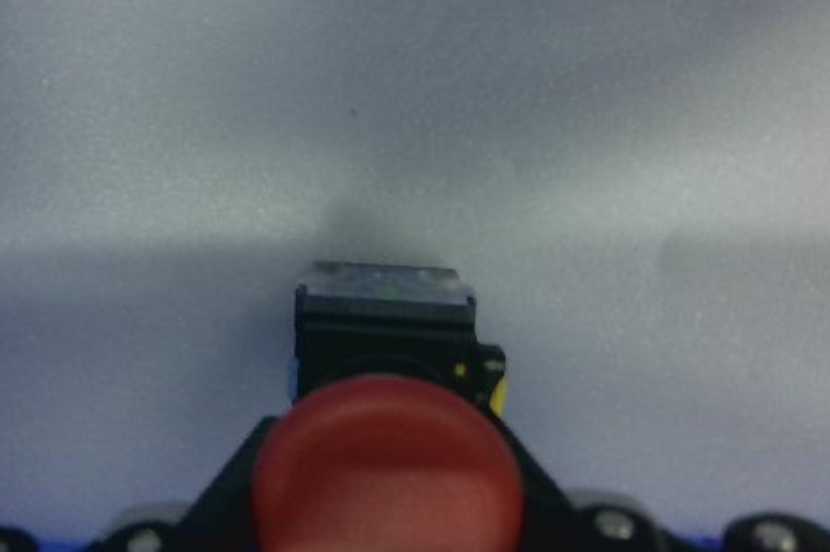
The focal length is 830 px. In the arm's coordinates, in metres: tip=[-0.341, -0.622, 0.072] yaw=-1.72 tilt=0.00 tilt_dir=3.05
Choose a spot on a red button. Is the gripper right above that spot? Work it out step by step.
Red button: pixel (389, 486)
Where the gripper would land: (373, 454)
Gap right in the image ~ 0.000 m
Gap up in the image ~ 0.013 m, ignoring height (the point only appears below the landing spot because of the viewpoint)
Image right, in the arm's axes = (cos(yaw), sin(yaw)) = (cos(-1.72), sin(-1.72)) = (-0.149, -0.989)
Image up, in the arm's axes = (-sin(yaw), cos(yaw)) = (0.989, -0.149)
Move = gap right * image right + gap up * image up = 0.000 * (-0.149, -0.989) + 0.013 * (0.989, -0.149) = (0.013, -0.002) m
Goal = tip + move = (-0.341, -0.622) + (0.013, -0.002) = (-0.328, -0.624) m
Distance to move = sqrt(0.013**2 + (-0.002)**2) = 0.013 m
Lined up (within 0.02 m)? 0.013 < 0.02, so yes
